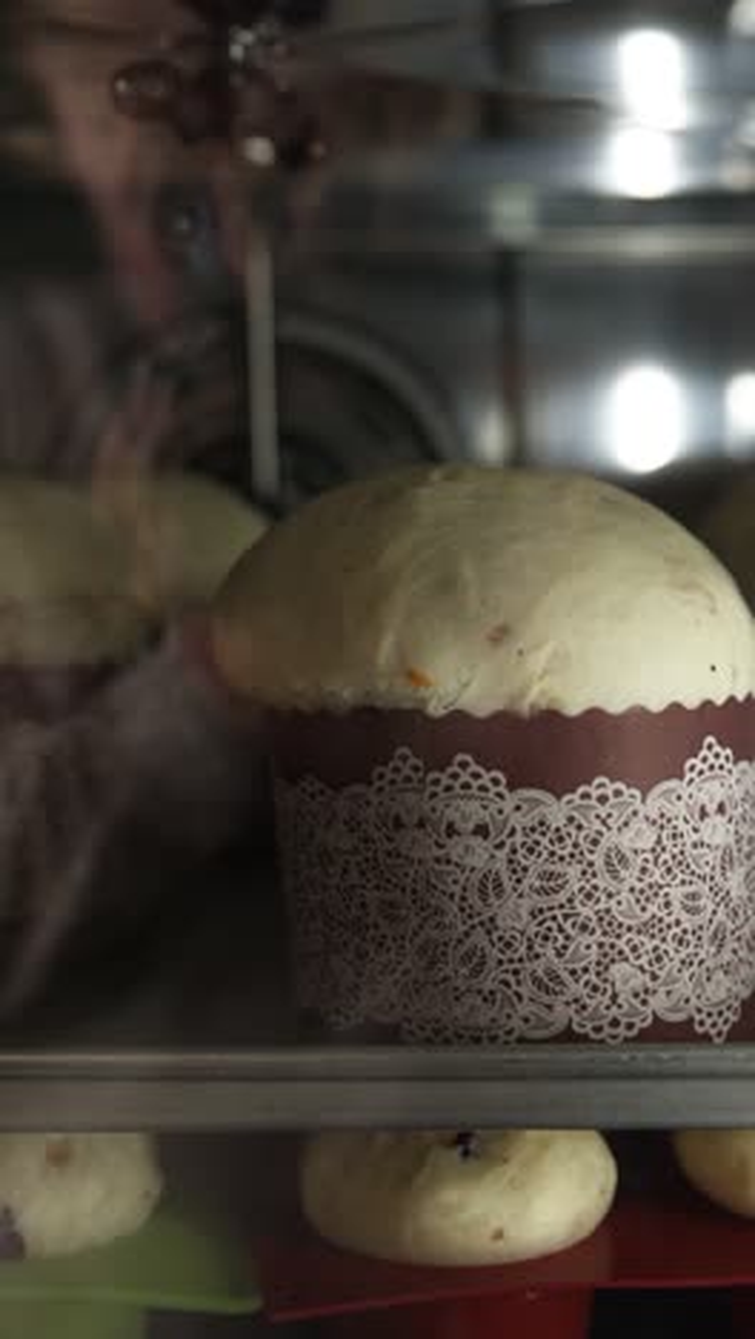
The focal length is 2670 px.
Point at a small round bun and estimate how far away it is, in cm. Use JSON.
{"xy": [456, 1194], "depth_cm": 64.0}
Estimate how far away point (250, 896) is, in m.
0.762
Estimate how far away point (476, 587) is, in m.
0.629
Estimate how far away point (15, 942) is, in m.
0.699
